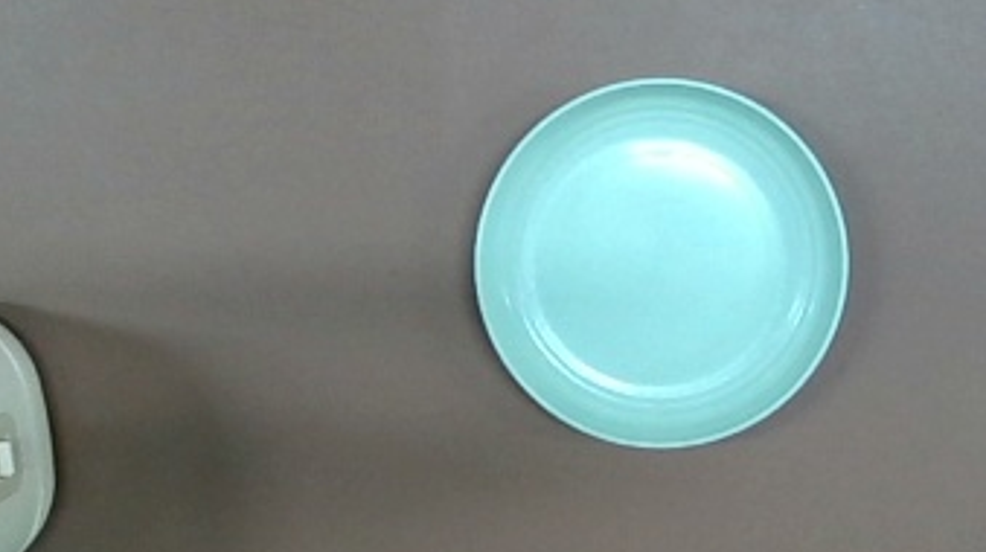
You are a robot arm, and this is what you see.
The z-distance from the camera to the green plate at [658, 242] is 23.9 in.
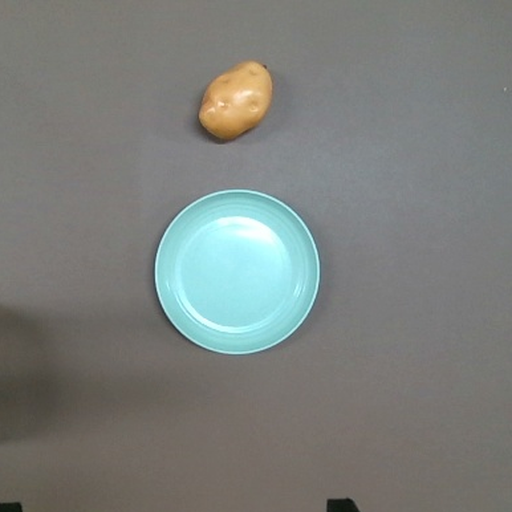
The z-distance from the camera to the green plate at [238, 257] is 24.6 in.
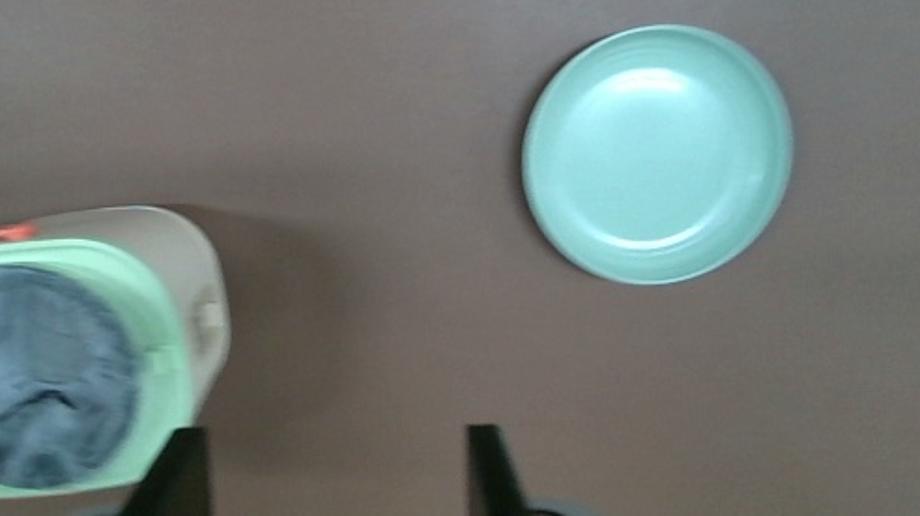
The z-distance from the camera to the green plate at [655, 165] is 22.0 in.
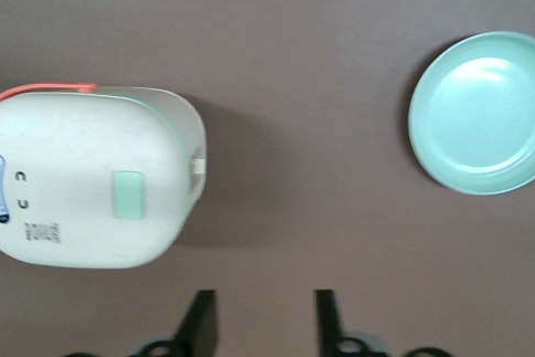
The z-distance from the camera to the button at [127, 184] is 14.3 in.
